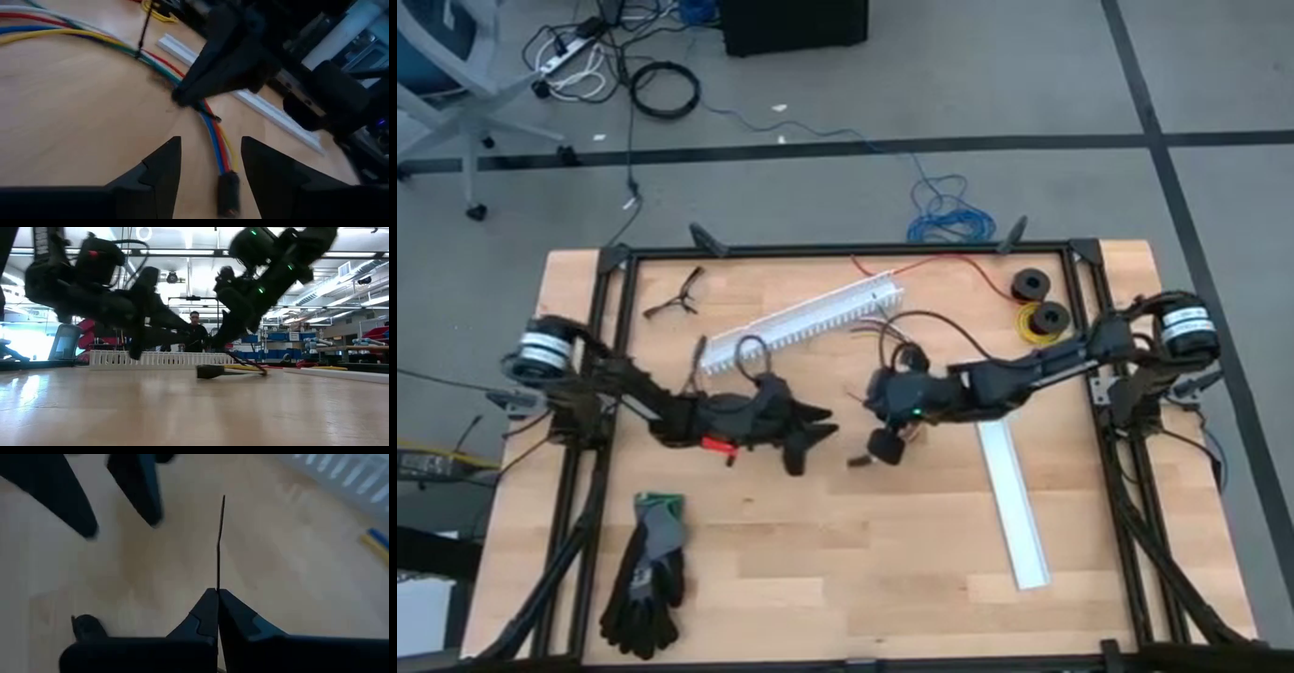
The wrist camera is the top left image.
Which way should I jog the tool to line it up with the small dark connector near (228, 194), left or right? Right.
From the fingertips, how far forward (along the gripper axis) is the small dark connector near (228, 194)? Approximately 4.3 cm.
